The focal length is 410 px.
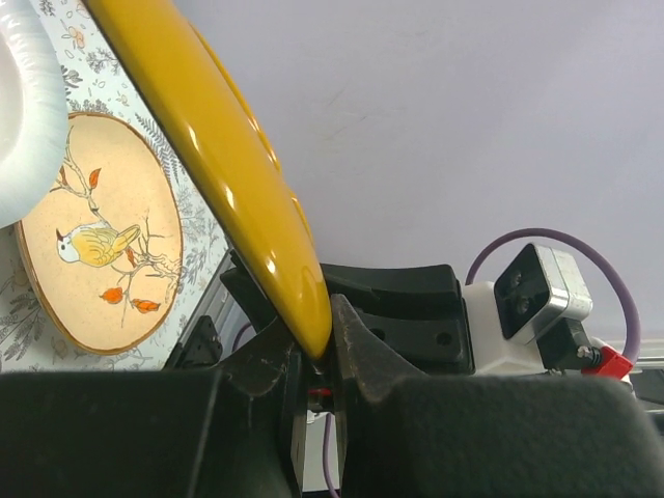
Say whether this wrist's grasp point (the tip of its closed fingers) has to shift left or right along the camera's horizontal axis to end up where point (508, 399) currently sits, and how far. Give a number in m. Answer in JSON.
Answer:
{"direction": "right", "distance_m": 0.016}

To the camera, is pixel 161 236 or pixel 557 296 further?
pixel 161 236

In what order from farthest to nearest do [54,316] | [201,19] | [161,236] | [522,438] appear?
[201,19]
[161,236]
[54,316]
[522,438]

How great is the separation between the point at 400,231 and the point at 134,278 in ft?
1.346

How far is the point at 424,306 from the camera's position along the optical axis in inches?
8.85

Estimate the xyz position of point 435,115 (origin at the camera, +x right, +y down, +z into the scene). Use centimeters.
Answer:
(14.9, -18.4, 54.4)

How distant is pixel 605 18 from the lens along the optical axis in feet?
1.521

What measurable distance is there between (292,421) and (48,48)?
309 millimetres

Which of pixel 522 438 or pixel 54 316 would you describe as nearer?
pixel 522 438

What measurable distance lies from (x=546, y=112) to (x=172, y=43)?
57.4cm

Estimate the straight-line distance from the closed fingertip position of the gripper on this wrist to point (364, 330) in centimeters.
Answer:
4.8

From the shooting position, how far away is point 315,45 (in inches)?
20.08

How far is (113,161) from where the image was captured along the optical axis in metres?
0.359

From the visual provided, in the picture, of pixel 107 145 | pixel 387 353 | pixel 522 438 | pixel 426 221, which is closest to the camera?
pixel 522 438

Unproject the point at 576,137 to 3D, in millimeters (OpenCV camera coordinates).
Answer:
(340, -155, 543)

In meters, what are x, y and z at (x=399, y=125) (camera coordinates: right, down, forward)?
(0.104, -0.174, 0.555)

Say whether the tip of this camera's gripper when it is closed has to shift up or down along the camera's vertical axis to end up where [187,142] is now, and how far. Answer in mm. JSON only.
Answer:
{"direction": "up", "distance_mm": 37}

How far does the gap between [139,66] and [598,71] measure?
1.958 feet

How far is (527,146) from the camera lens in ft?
1.824

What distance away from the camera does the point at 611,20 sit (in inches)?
18.29

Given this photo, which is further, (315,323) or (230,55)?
(230,55)

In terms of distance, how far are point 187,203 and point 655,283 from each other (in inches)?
29.43

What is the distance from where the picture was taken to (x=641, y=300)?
688 mm

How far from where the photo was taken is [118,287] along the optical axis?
0.359 m

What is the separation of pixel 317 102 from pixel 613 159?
1.359 feet

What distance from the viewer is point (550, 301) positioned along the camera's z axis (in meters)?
0.183

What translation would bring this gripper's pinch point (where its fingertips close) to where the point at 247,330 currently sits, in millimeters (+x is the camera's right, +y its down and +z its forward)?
(-125, 111, 527)
